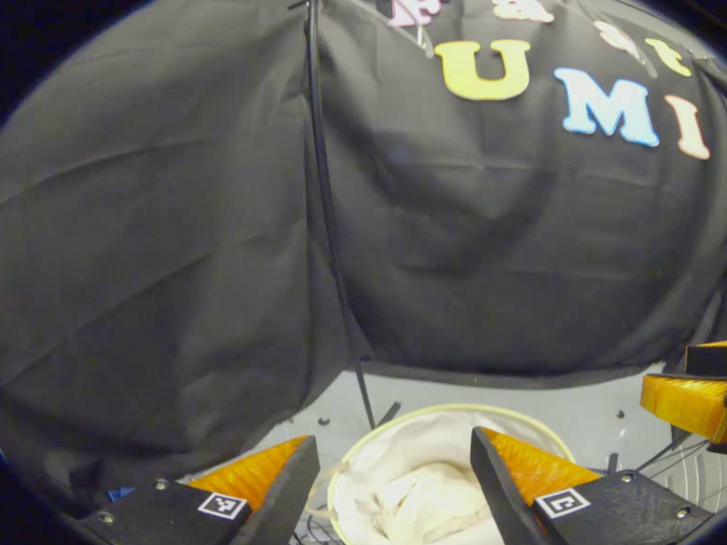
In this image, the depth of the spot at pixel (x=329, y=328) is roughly 1131 millimeters.
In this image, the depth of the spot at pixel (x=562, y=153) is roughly 675 millimeters.
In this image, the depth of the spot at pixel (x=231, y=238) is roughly 800 millimeters.
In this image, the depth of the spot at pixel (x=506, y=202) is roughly 802 millimeters.
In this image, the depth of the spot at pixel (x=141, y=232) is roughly 586 millimeters.
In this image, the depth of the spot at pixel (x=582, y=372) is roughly 947 millimeters.
